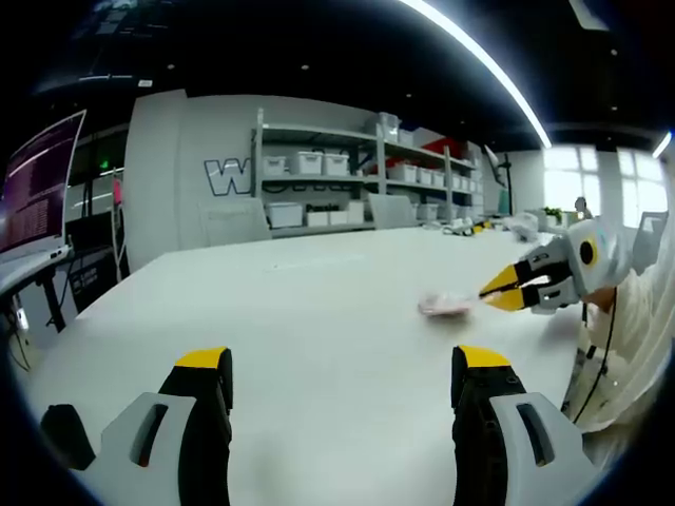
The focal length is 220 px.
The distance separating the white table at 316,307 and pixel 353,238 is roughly 0.78 meters.
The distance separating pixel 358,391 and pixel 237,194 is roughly 2.82 meters.
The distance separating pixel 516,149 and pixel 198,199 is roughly 6.77 meters.
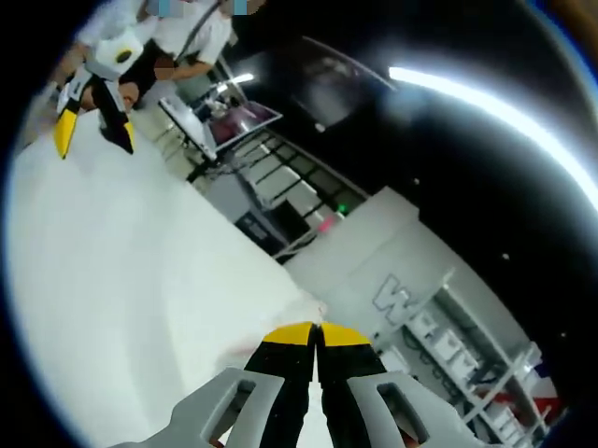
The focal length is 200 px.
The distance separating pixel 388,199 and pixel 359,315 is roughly 1.85 meters.
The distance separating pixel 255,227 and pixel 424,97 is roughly 2.60 meters.
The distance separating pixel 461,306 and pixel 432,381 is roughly 1.16 meters.
